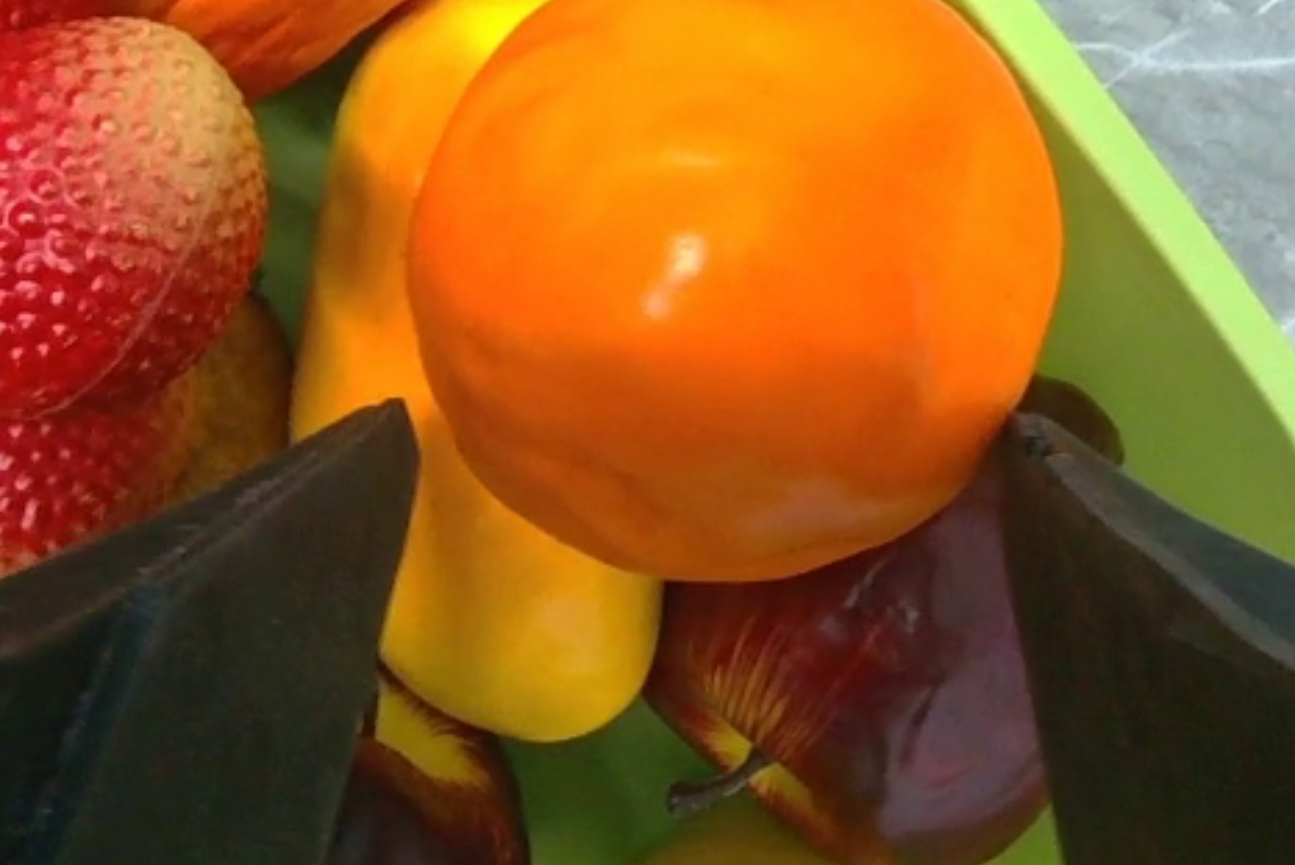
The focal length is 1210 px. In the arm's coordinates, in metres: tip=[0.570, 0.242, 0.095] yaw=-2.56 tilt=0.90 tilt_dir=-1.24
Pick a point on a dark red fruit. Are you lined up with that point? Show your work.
Dark red fruit: pixel (876, 696)
Spot straight below the gripper: (695, 437)
Gap right in the image: about 0.030 m
Gap up in the image: about -0.039 m
Image right, in the arm's axes = (cos(yaw), sin(yaw)) = (cos(-2.56), sin(-2.56)) = (-0.836, -0.549)
Image up, in the arm's axes = (-sin(yaw), cos(yaw)) = (0.549, -0.836)
Move = gap right * image right + gap up * image up = 0.030 * (-0.836, -0.549) + (-0.039) * (0.549, -0.836) = (-0.046, 0.016) m
New position = tip + move = (0.570, 0.242) + (-0.046, 0.016) = (0.524, 0.258) m
Distance to move = sqrt((-0.046)^2 + 0.016^2) = 0.049 m
Lined up (within 0.02 m)? 0.049 >= 0.02, so no
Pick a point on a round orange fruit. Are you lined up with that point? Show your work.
Round orange fruit: pixel (737, 237)
Spot straight below the gripper: (695, 437)
Gap right in the image: about -0.005 m (measured parallel to the ground, though from here the point appears right of the landing spot)
Gap up in the image: about 0.024 m
Image right, in the arm's axes = (cos(yaw), sin(yaw)) = (cos(-2.56), sin(-2.56)) = (-0.836, -0.549)
Image up, in the arm's axes = (-sin(yaw), cos(yaw)) = (0.549, -0.836)
Move = gap right * image right + gap up * image up = -0.005 * (-0.836, -0.549) + 0.024 * (0.549, -0.836) = (0.017, -0.017) m
New position = tip + move = (0.570, 0.242) + (0.017, -0.017) = (0.587, 0.225) m
Distance to move = sqrt(0.017^2 + (-0.017)^2) = 0.024 m
Lined up (within 0.02 m)? 0.024 >= 0.02, so no
